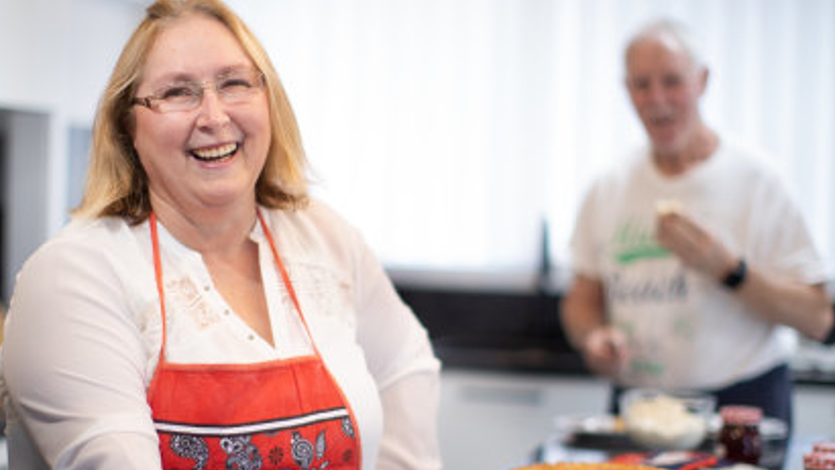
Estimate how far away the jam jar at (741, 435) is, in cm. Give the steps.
Endpoints: (740, 405), (740, 462)
Physical size ≈ 10.0 cm
Size in pixels = 462 - 405 = 57 px
Focal length ≈ 1380 px
Depth = focal length * physical size / size in pixels = 1380 * 10.0 / 57 = 242.1 cm
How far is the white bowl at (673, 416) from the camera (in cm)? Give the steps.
Endpoints: (618, 414), (713, 425)
Physical size ≈ 17.7 cm
Size in pixels = sqrt((713 - 618)^2 + (425 - 414)^2) = 96 px
Depth = focal length * physical size / size in pixels = 1380 * 17.7 / 96 = 254.4 cm
